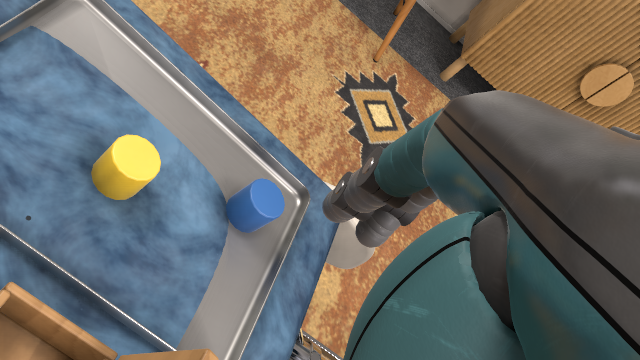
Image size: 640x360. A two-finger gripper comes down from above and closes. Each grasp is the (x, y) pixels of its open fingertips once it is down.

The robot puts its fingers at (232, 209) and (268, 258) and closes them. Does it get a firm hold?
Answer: No

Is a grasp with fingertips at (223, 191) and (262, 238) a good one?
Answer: Yes

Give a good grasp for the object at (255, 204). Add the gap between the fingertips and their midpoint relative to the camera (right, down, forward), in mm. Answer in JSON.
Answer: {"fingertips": [[230, 182], [265, 238]], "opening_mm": 62, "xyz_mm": [-67, 29, 502]}

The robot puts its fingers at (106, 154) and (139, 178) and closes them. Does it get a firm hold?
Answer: No

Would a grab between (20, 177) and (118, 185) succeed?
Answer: No

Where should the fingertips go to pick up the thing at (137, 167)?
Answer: [[89, 145], [148, 200]]

